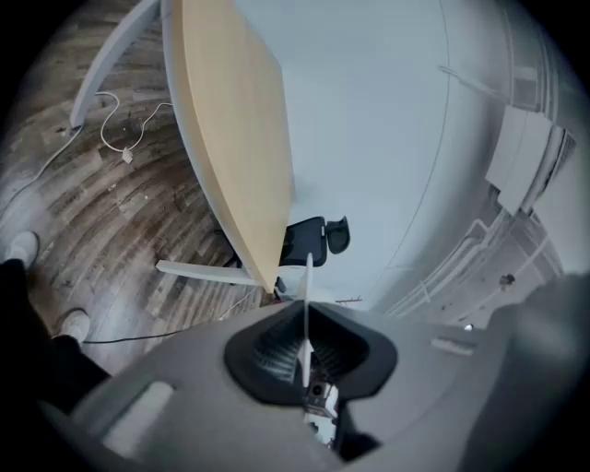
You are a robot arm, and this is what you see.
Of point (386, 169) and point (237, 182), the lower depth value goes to point (237, 182).
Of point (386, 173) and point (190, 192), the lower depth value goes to point (190, 192).
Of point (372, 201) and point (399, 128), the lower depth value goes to point (399, 128).
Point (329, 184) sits 1248 millimeters from the camera.
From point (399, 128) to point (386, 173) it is 424 millimeters.
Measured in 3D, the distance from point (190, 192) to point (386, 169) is 1708 millimeters.
